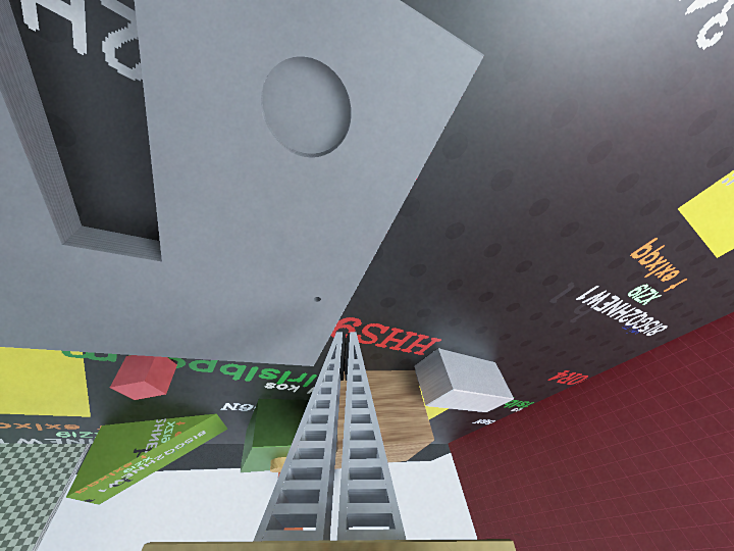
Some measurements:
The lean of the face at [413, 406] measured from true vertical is 0°.
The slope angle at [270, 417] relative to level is 90°.
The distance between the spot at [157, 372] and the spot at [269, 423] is 11.4 cm.
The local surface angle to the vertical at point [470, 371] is 0°.
